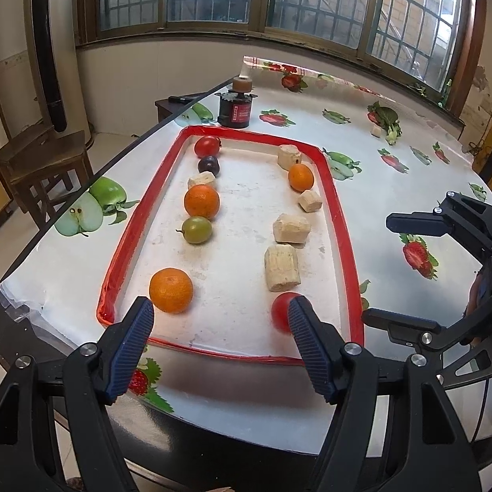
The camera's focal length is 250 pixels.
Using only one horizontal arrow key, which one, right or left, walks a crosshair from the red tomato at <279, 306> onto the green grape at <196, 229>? left
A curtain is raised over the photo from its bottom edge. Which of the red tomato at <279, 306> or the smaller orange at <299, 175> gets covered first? the red tomato
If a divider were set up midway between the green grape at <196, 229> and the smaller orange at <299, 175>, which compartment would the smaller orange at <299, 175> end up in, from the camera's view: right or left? right
